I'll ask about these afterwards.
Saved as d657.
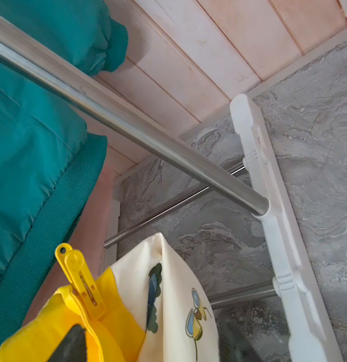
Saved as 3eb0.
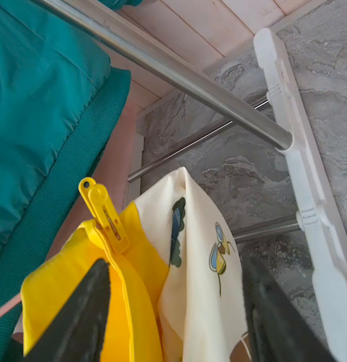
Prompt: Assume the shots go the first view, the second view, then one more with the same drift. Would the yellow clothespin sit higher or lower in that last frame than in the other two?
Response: higher

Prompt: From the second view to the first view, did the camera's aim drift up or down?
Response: up

